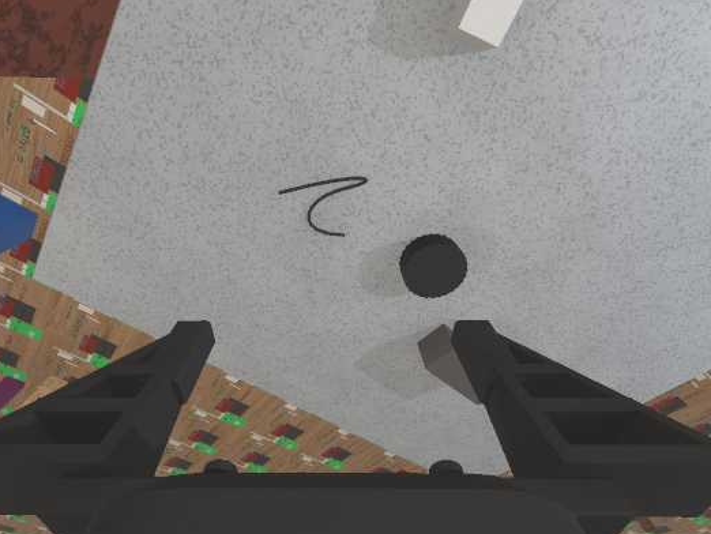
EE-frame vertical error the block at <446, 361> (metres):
0.168 down
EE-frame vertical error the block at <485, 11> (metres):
0.108 up
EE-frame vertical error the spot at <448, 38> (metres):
0.099 up
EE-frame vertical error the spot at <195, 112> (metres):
0.054 up
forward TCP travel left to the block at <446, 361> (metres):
0.152
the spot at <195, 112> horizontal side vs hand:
left
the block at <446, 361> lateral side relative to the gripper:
right
